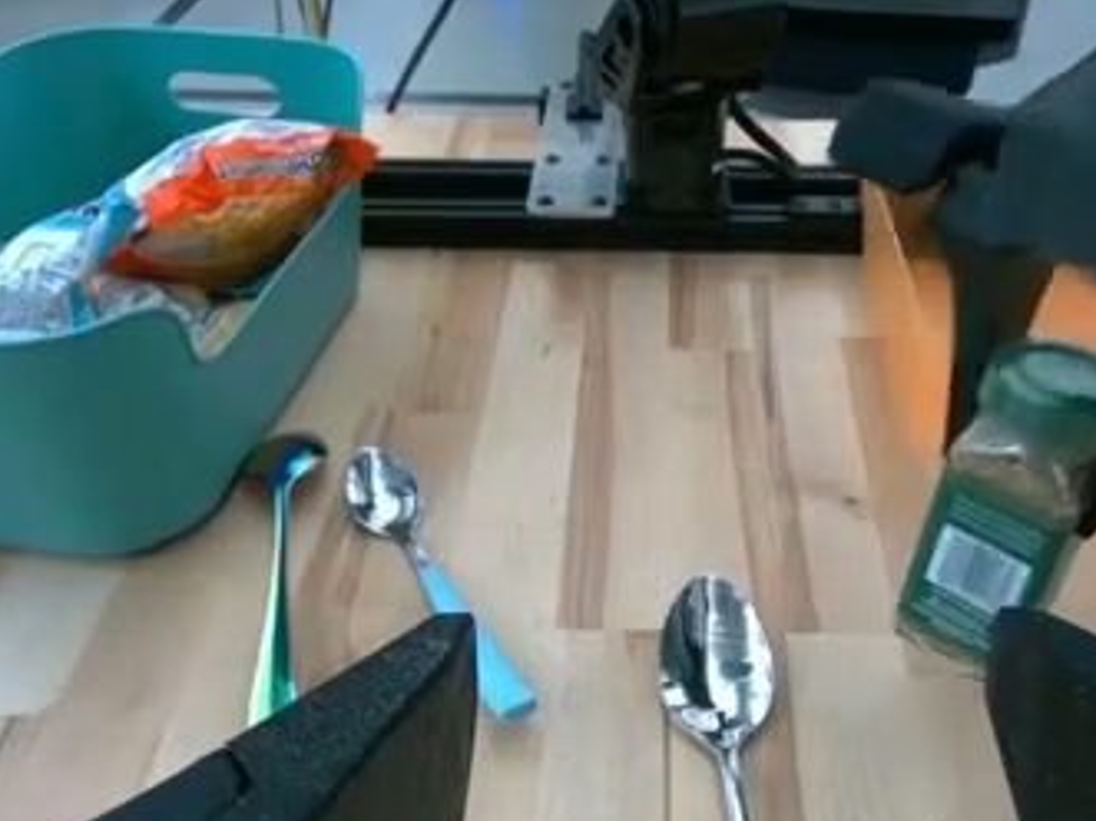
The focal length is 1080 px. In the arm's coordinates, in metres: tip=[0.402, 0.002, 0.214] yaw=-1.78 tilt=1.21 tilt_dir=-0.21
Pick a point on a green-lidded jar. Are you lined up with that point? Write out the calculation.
Green-lidded jar: pixel (1044, 435)
Spot straight below the gripper: below the image
Gap right in the image ≈ 0.110 m
Gap up in the image ≈ 0.178 m
Image right, in the arm's axes = (cos(yaw), sin(yaw)) = (cos(-1.78), sin(-1.78)) = (-0.208, -0.978)
Image up, in the arm's axes = (-sin(yaw), cos(yaw)) = (0.978, -0.208)
Move = gap right × image right + gap up × image up = 0.110 × (-0.208, -0.978) + 0.178 × (0.978, -0.208) = (0.151, -0.145) m
Goal = tip + move = (0.402, 0.002) + (0.151, -0.145) = (0.553, -0.143) m
Length of the move = √(0.151² + (-0.145)²) = 0.209 m
Lined up (within 0.02 m)? 0.209 ≥ 0.02, so no
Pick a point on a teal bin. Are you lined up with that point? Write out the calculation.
Teal bin: pixel (94, 455)
Spot straight below the gripper: below the image
Gap right in the image ≈ -0.207 m
Gap up in the image ≈ 0.224 m
Image right, in the arm's axes = (cos(yaw), sin(yaw)) = (cos(-1.78), sin(-1.78)) = (-0.208, -0.978)
Image up, in the arm's axes = (-sin(yaw), cos(yaw)) = (0.978, -0.208)
Move = gap right × image right + gap up × image up = -0.207 × (-0.208, -0.978) + 0.224 × (0.978, -0.208) = (0.262, 0.156) m
Goal = tip + move = (0.402, 0.002) + (0.262, 0.156) = (0.664, 0.158) m
Length of the move = √(0.262² + 0.156²) = 0.305 m
Lined up (within 0.02 m)? 0.305 ≥ 0.02, so no
